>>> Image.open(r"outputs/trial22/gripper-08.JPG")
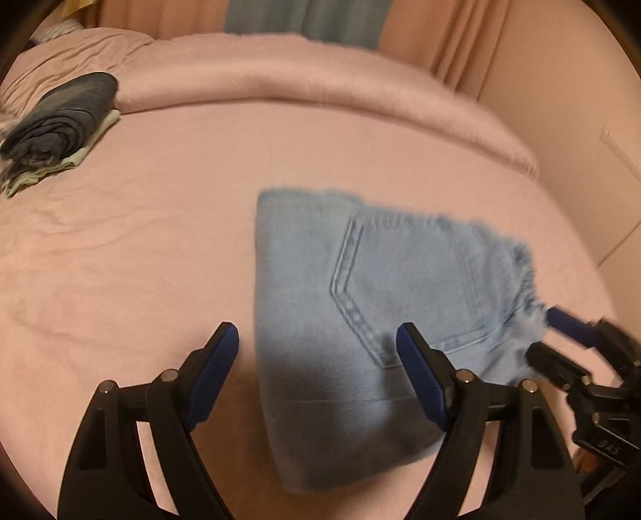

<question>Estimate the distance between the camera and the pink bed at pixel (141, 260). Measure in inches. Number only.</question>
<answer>6.0</answer>
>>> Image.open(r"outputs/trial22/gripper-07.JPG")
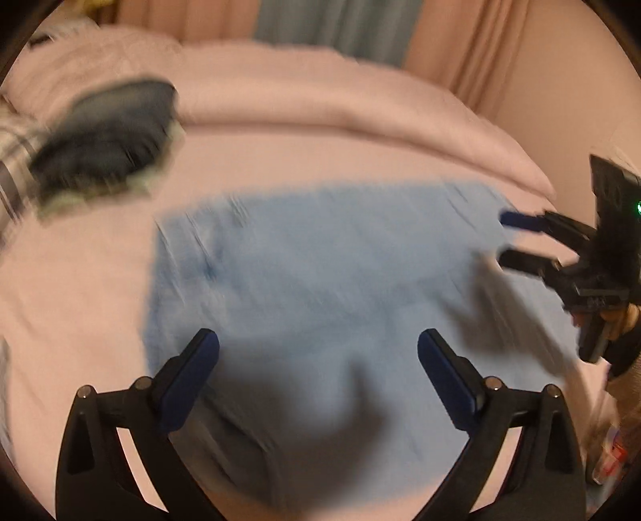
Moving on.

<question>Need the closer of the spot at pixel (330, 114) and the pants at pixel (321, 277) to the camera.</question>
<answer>pants at pixel (321, 277)</answer>
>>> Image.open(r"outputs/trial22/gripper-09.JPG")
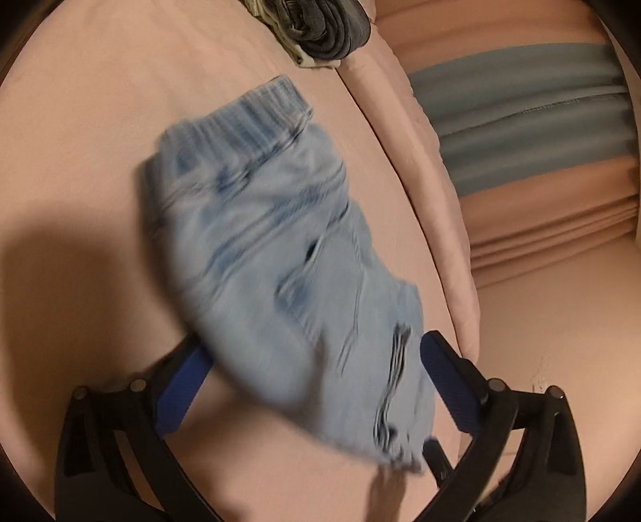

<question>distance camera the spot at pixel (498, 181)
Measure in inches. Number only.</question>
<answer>40.5</answer>
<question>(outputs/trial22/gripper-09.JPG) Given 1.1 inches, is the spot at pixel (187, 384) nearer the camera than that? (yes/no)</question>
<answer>No</answer>
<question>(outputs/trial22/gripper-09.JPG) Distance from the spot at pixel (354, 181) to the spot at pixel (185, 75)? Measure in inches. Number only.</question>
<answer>8.5</answer>
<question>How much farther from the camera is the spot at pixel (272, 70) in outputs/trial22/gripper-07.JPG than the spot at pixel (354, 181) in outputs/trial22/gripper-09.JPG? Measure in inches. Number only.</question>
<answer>8.7</answer>
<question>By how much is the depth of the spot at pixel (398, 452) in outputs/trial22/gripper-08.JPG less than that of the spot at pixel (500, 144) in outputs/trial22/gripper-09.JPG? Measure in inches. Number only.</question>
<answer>31.9</answer>
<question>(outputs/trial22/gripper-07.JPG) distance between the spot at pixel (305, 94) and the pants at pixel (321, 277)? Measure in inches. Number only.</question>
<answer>14.4</answer>
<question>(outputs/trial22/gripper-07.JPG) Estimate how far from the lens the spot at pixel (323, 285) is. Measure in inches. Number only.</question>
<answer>8.0</answer>
